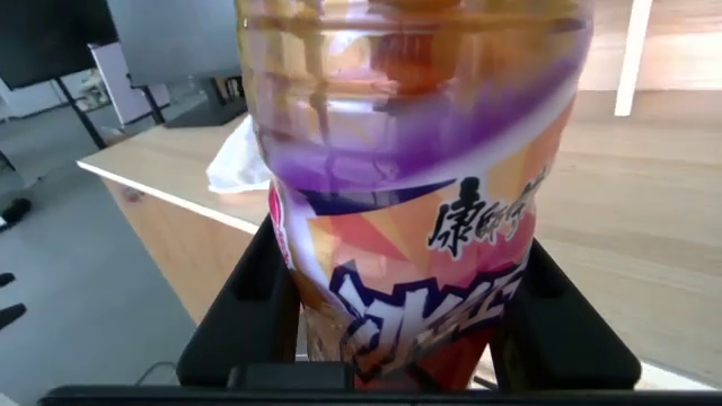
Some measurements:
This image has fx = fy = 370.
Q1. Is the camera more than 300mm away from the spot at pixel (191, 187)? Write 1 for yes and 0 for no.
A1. 1

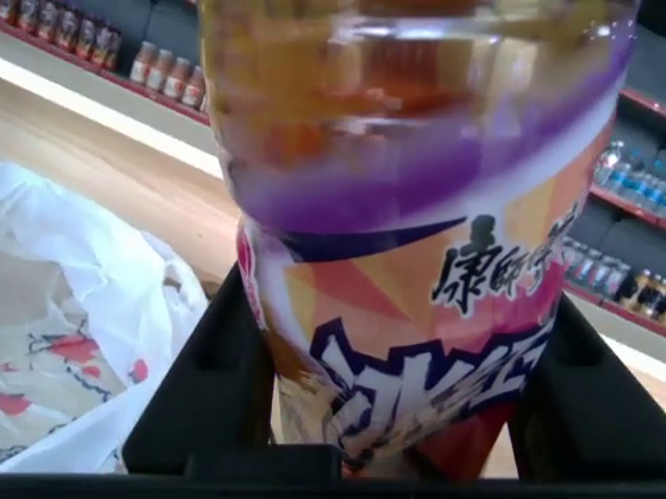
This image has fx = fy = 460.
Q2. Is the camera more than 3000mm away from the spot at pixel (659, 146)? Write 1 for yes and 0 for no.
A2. 0

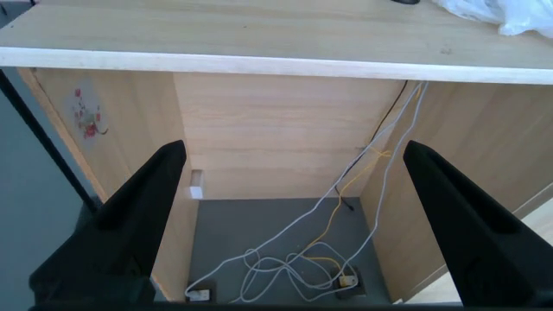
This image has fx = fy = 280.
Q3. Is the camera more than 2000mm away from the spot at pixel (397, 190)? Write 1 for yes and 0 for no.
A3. 0

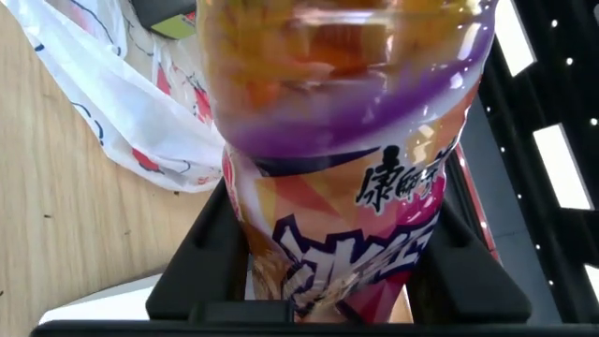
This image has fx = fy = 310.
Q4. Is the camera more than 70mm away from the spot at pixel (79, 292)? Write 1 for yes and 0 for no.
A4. 1

